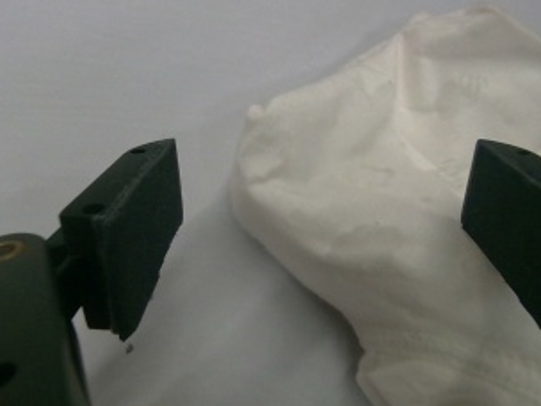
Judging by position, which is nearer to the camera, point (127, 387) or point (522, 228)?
point (522, 228)

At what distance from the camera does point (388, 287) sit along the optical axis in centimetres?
9.2

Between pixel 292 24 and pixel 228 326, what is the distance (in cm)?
12.7

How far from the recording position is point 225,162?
0.138 meters

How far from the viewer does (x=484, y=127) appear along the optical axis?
0.394ft

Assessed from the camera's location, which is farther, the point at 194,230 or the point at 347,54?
the point at 347,54

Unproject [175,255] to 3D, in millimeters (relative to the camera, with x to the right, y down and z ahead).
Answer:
(-30, 17, 125)

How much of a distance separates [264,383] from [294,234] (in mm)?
49

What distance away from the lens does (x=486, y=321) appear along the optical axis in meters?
0.087

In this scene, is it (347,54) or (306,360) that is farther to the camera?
(347,54)

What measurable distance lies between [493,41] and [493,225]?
0.069 m

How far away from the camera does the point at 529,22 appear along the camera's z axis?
20.1 centimetres

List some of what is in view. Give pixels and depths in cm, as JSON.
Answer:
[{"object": "cloth", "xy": [419, 191], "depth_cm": 10.8}]

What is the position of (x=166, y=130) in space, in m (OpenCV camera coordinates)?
(-0.037, -0.026, 0.139)

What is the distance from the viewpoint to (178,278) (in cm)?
12.2

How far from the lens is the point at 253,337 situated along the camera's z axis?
12.0 cm

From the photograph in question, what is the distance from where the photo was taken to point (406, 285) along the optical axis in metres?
0.091

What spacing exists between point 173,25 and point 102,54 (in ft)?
0.098
